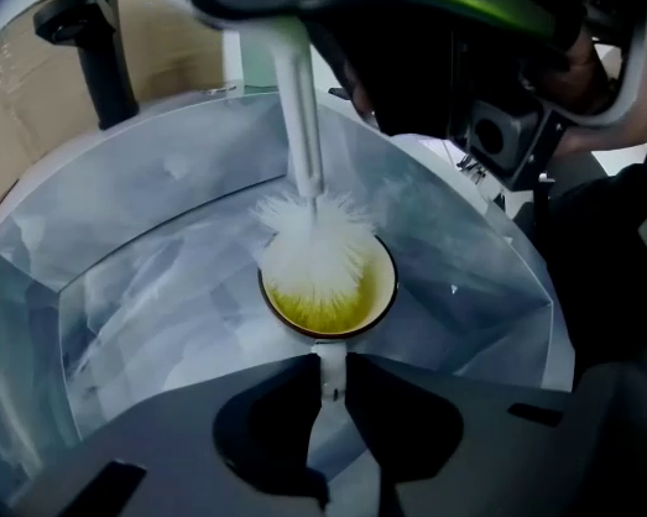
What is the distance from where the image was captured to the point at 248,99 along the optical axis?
0.164 meters

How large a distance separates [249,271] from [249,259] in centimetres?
1.6

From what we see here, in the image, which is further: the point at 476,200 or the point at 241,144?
the point at 241,144

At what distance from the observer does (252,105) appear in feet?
0.567

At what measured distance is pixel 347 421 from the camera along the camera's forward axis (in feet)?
0.423

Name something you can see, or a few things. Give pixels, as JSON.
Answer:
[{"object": "grey sink", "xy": [145, 266]}]

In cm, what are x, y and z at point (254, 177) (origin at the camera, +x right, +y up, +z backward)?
(-10.3, 12.1, -25.6)

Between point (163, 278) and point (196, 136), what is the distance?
0.162 m

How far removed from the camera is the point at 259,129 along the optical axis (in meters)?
0.202

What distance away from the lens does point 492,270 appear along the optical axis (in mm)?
115

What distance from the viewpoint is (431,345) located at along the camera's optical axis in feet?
0.565

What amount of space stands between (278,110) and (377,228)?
19.4 centimetres

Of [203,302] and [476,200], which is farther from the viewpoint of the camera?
[203,302]

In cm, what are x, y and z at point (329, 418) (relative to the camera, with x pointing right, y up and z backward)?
(0.5, -13.6, -12.9)

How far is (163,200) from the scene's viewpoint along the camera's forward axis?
0.187 metres

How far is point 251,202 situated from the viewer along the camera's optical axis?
0.250 m

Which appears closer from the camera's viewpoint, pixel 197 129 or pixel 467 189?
pixel 467 189

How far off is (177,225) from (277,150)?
17.5 centimetres
